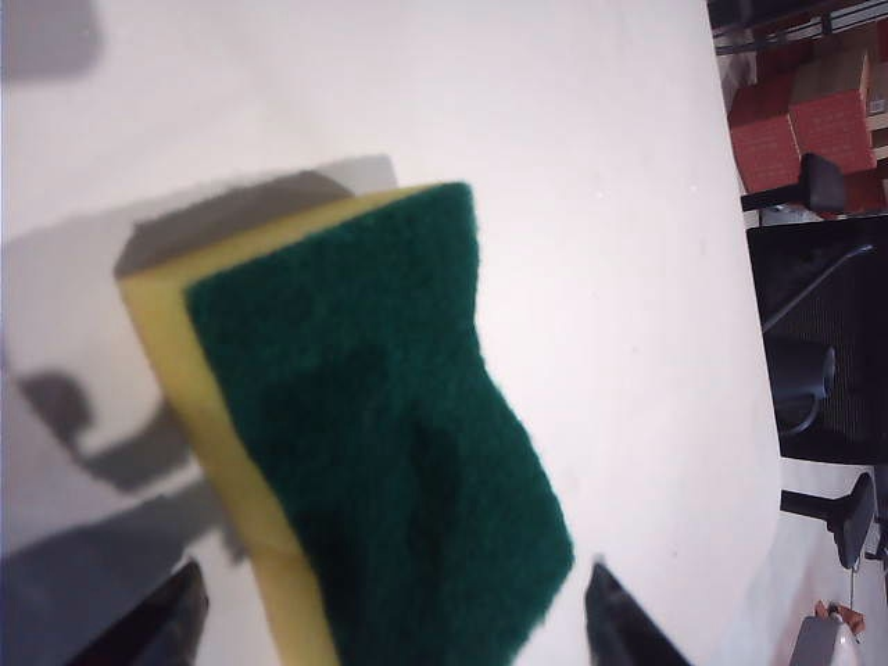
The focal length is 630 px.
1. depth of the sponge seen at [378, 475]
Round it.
12 cm.
